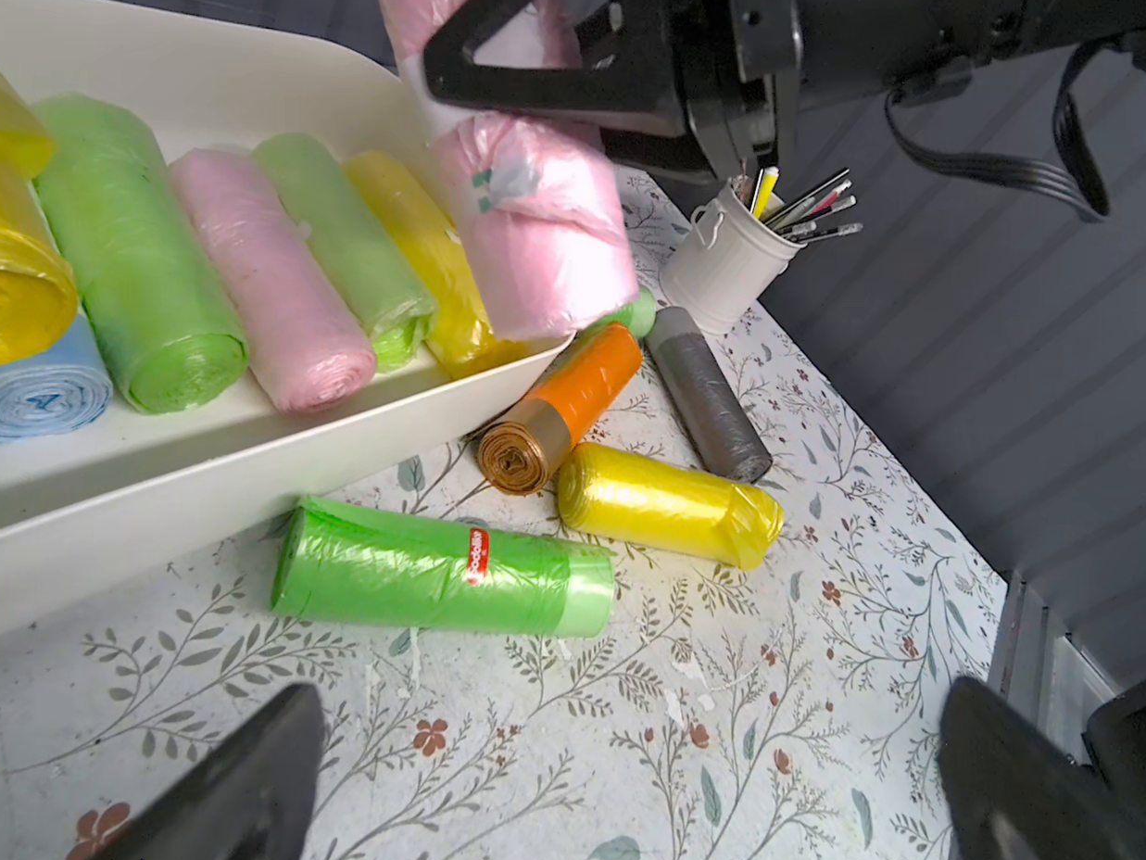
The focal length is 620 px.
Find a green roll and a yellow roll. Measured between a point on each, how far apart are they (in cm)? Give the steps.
Green roll: pixel (167, 326), depth ~ 25.1 cm
Yellow roll: pixel (636, 500), depth ~ 35.6 cm
Difference across the image ~ 21.0 cm
Depth difference = 35.6 - 25.1 = 10.5 cm
Distance = sqrt(difference across the image**2 + depth difference**2) = sqrt(21.0**2 + 10.5**2) = 23.5 cm
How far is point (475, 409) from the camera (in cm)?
32.3
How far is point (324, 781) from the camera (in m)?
0.229
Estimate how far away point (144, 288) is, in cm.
25.5
